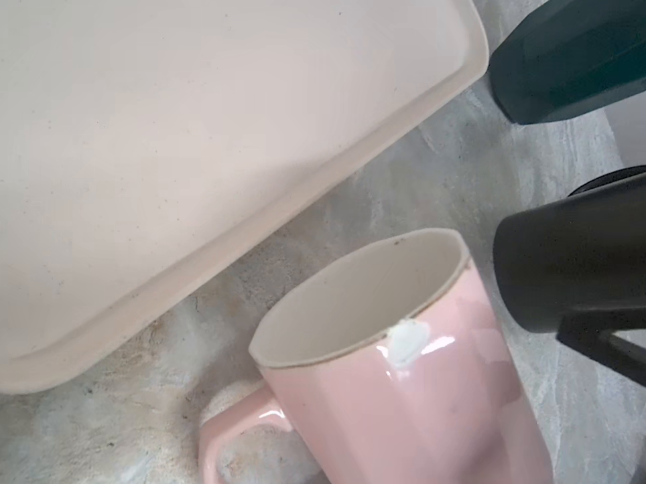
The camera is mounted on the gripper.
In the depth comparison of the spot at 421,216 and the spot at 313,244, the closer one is the spot at 313,244.
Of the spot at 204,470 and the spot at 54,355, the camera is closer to the spot at 54,355.
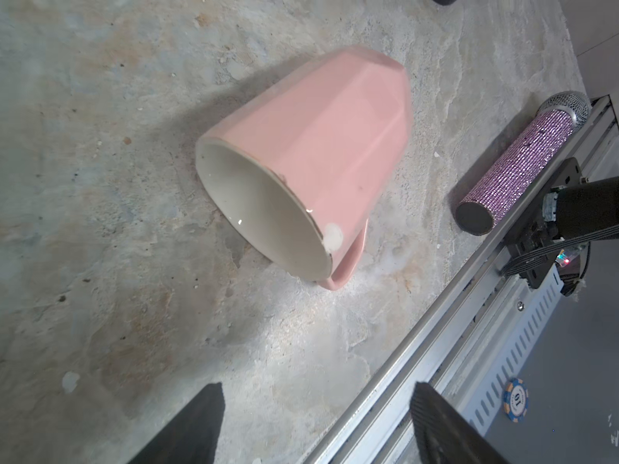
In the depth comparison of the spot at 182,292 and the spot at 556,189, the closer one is the spot at 182,292.
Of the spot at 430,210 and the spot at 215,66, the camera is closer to the spot at 215,66.
